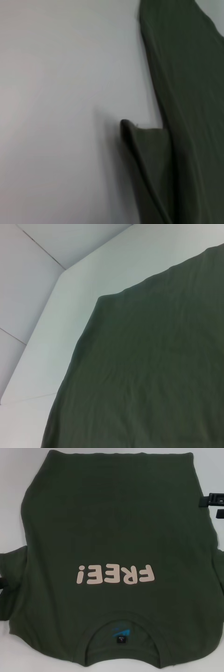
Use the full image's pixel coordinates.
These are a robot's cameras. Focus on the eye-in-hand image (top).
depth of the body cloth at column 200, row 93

0.406 m

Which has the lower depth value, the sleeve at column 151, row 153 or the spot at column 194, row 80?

the sleeve at column 151, row 153

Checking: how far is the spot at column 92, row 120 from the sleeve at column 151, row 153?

0.066 m

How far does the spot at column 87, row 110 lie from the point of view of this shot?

0.216 m

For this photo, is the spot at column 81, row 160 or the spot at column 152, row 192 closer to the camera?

the spot at column 81, row 160

